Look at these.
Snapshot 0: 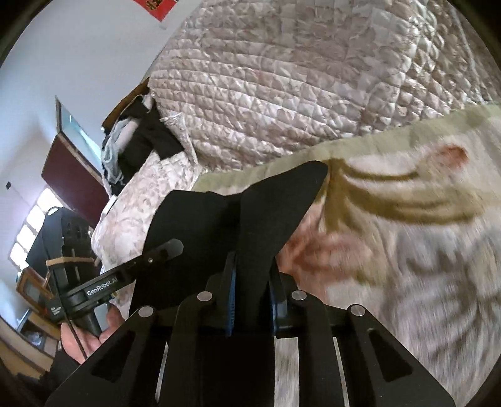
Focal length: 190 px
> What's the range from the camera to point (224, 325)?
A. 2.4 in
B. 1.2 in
A
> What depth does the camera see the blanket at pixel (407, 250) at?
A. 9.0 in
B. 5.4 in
B
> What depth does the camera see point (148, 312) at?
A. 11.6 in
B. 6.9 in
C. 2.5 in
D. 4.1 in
C
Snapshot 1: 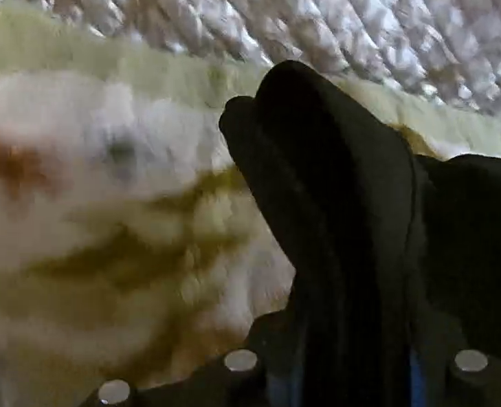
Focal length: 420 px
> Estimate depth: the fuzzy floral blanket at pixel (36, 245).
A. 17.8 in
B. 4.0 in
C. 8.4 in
C
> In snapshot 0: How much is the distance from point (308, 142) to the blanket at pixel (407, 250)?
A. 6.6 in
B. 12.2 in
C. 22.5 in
B
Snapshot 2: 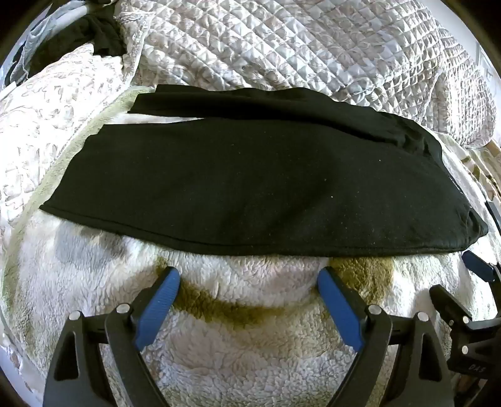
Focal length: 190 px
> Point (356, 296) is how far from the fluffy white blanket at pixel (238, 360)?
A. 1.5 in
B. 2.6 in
B
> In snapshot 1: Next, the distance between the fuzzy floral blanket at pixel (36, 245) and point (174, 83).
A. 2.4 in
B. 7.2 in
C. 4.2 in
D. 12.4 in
B
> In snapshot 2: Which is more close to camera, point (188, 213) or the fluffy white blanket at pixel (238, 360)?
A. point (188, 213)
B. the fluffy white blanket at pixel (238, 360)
B
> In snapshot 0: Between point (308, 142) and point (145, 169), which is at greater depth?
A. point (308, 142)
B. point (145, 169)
B
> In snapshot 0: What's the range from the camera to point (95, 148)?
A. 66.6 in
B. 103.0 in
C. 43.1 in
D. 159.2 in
A
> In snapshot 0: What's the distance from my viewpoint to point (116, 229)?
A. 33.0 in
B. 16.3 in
B
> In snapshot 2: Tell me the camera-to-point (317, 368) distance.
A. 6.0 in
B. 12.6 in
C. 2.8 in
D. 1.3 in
C
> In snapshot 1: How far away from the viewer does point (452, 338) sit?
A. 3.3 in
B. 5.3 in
A
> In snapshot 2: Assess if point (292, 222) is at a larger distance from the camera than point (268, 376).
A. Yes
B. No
A
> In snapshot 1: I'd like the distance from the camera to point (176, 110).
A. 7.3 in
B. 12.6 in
B
